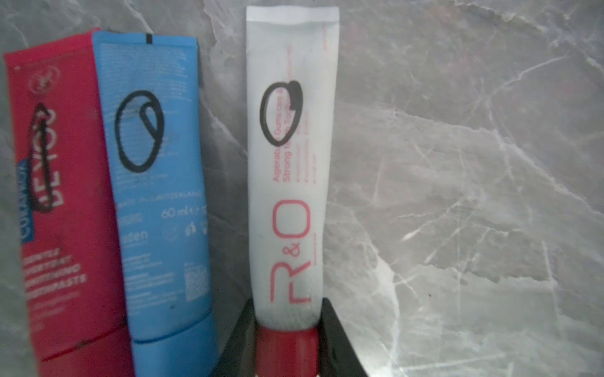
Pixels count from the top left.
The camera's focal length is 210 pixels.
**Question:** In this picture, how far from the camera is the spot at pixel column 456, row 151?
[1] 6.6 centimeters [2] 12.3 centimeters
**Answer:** 2

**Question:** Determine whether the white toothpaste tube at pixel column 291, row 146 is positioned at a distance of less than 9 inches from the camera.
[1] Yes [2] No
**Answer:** 1

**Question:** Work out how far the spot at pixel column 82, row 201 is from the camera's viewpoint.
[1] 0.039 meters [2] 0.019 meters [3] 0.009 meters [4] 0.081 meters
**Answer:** 4

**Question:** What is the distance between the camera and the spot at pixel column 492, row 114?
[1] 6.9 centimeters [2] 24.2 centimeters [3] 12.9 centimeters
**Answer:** 3

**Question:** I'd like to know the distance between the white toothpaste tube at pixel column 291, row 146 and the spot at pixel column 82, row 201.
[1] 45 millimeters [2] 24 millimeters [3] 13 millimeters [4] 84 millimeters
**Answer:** 4

